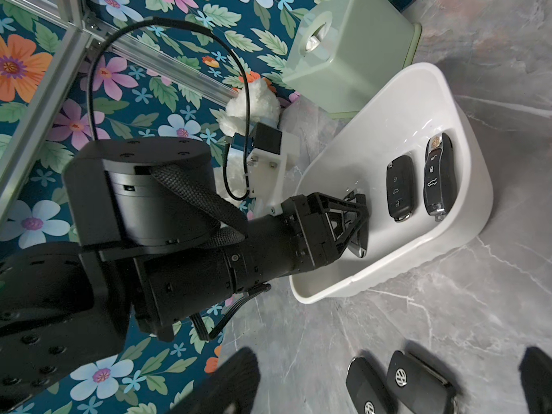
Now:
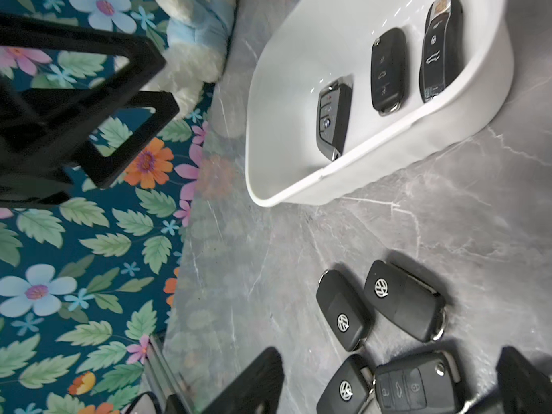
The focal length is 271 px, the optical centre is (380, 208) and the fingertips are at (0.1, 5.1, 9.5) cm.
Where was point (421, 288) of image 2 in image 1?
[434, 379]
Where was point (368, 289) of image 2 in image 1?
[390, 378]
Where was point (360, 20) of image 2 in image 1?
[378, 146]
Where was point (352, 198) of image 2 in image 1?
[375, 290]
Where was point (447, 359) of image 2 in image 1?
out of view
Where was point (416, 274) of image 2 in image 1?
[430, 364]
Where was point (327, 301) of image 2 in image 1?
[355, 388]
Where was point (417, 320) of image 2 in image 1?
[432, 410]
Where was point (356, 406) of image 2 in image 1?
out of view
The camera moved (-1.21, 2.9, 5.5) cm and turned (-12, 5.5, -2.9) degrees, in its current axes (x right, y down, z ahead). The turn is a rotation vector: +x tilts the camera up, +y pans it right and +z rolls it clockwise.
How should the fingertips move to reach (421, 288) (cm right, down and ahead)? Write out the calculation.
In image 1: (434, 379)
Lens distortion: small
With the camera's turn undone = (434, 379) rotated by (12, -5.5, 2.9) degrees = (397, 308)
Shift in x = 397 - 421 = -24 px
Pixels from centre = 397 - 380 = 17 px
Depth = (focal length · move right - pixels from centre · move ahead) / shift = (271 · (-1.21) - 17 · 5.5) / (-24) = (-327.91 - 93.5) / (-24) = -421.41 / (-24) = 17.6 cm
Right of the camera ≈ 2.7 cm
Down from the camera ≈ 4.9 cm
From the fingertips = (right, down, depth) - fingertips = (2.7, 4.9, 17.6) - (0.1, 5.1, 9.5) = (2.6, -0.2, 8.1) cm
If I closed now, would that point be between the fingertips? no
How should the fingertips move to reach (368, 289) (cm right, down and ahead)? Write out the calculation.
In image 1: (390, 378)
Lens distortion: small, but non-square pixels can throw off triangulation
Depth ≈ 20.8 cm
Right of the camera ≈ -0.9 cm
Down from the camera ≈ 5.8 cm
From the fingertips = (right, down, depth) - fingertips = (-0.9, 5.8, 20.8) - (0.1, 5.1, 9.5) = (-1.0, 0.7, 11.3) cm
If I closed now, would that point be between the fingertips? no
